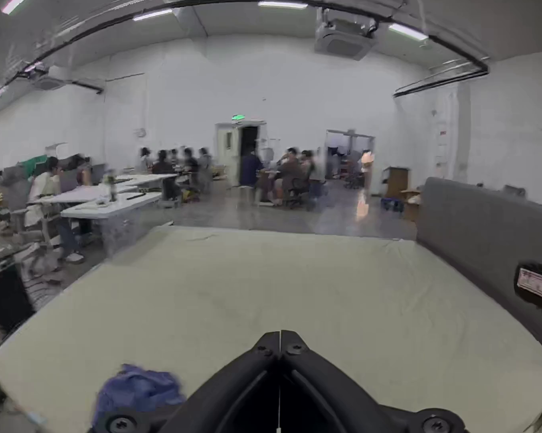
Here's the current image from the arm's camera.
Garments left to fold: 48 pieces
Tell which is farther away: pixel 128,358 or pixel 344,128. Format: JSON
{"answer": "pixel 344,128"}
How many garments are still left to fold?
48 pieces
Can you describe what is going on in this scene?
A dark gripper reaches over a wide surface covered with a pale yellow-green sheet, with a crumpled blue-purple cloth item near its left side. Behind it is a large room with white walls, where people are gathered around white tables and near the doorways. A grey panel stands along the right side of the surface.
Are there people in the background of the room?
Yes, there are several.
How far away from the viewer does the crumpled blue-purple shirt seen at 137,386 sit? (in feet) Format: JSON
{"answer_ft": 1.0}
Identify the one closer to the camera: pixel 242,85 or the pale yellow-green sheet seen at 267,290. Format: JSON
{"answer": "pale yellow-green sheet seen at 267,290"}
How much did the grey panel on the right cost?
I can't tell its price from the photo.
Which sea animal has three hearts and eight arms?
An octopus.
